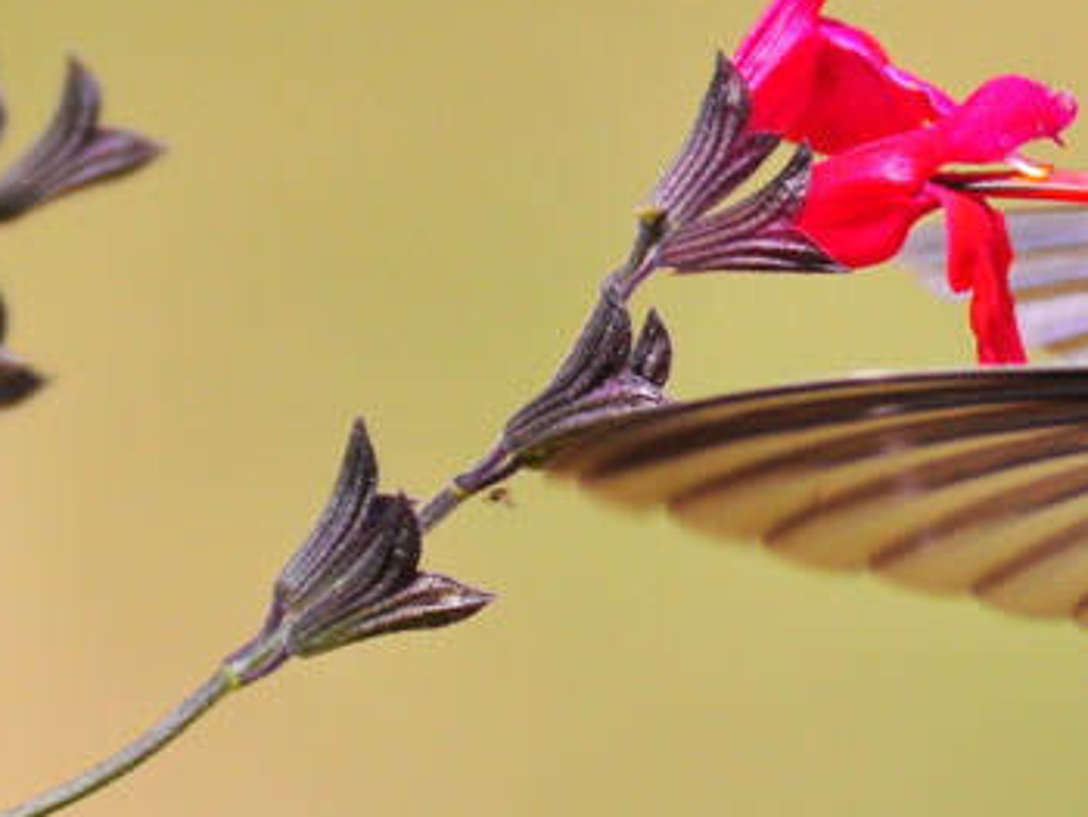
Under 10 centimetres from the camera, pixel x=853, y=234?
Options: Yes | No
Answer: No
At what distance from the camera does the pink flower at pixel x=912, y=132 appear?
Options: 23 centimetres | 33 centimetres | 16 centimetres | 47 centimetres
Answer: 23 centimetres
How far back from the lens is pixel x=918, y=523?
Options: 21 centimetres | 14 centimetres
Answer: 21 centimetres
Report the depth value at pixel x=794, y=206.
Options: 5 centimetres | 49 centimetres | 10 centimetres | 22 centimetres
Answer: 22 centimetres
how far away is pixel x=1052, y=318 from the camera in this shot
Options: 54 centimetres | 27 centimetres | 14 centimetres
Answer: 27 centimetres
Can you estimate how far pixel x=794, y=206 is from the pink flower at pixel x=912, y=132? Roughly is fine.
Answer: 1 centimetre.
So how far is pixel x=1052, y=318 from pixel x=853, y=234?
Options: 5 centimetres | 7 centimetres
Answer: 5 centimetres
